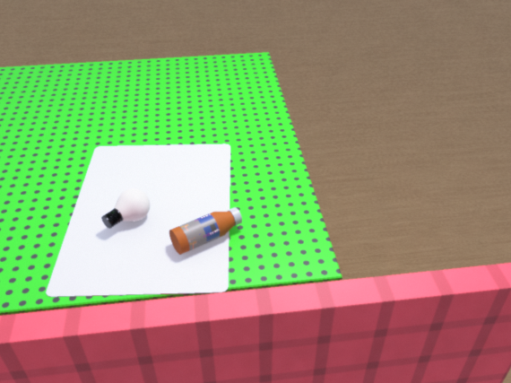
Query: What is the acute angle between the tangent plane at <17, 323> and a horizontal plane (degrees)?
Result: Roughly 0 degrees
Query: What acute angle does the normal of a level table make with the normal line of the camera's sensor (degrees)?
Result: Roughly 51 degrees
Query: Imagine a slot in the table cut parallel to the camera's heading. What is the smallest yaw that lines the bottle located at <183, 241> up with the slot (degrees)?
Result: Roughly 58 degrees
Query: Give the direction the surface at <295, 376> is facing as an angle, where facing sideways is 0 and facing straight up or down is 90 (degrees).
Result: Roughly 0 degrees
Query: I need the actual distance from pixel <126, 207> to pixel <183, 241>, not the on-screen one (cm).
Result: Roughly 13 centimetres
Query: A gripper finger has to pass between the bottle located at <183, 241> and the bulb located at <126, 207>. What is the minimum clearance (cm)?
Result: Roughly 7 centimetres
